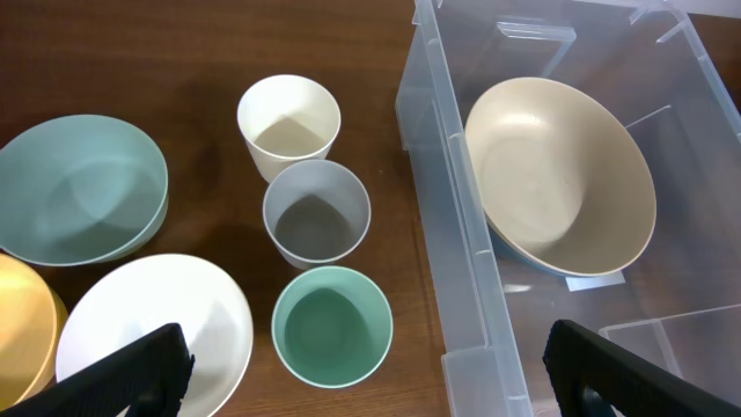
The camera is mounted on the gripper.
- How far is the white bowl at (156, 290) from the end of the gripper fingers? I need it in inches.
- 9.8 in
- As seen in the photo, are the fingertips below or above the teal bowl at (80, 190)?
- below
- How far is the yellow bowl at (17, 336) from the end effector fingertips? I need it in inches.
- 12.3 in
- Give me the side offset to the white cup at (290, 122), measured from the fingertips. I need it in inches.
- left by 3.0 in
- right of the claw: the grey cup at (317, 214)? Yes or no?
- no
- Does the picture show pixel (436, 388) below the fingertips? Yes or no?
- yes
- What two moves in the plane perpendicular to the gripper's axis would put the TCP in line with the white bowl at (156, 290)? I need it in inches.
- left by 6.4 in, then down by 4.2 in
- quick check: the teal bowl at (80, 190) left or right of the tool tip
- left
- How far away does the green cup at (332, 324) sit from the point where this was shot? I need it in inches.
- 12.5 in
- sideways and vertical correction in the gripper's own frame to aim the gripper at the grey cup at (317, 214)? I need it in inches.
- left by 2.0 in, then down by 3.3 in
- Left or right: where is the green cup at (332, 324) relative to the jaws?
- left
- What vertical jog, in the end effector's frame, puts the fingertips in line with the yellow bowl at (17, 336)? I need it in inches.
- down by 5.0 in
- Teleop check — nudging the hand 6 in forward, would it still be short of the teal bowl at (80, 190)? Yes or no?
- yes
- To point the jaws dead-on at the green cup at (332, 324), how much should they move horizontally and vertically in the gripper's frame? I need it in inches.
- left by 1.3 in, then down by 6.1 in
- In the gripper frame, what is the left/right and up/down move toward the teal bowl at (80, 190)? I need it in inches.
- left by 9.6 in, then down by 2.0 in
